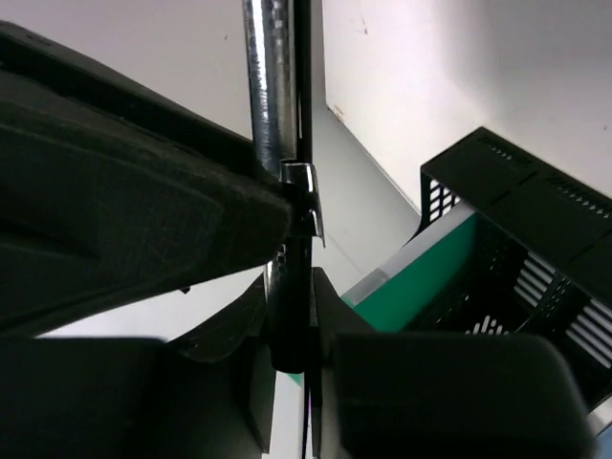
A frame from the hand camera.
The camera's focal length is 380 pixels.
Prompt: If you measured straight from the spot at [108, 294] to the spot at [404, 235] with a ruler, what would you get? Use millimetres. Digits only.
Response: 700

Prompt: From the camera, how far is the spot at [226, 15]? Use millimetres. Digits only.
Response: 548

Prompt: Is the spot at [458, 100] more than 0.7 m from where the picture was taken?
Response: no

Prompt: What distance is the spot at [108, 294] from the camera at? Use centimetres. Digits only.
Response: 6.3

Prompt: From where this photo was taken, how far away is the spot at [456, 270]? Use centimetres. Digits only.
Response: 43.2

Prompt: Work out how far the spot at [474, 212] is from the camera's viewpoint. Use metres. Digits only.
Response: 0.350

